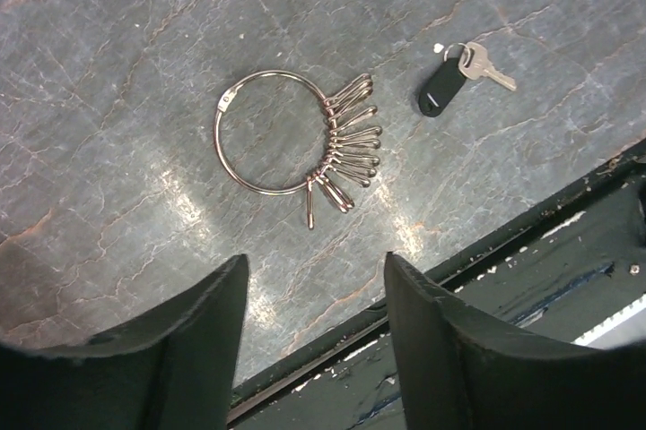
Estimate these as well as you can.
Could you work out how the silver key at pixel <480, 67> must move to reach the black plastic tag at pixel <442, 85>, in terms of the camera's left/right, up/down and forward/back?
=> left 2.9 cm, down 1.5 cm, back 0.5 cm
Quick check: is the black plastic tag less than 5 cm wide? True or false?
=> true
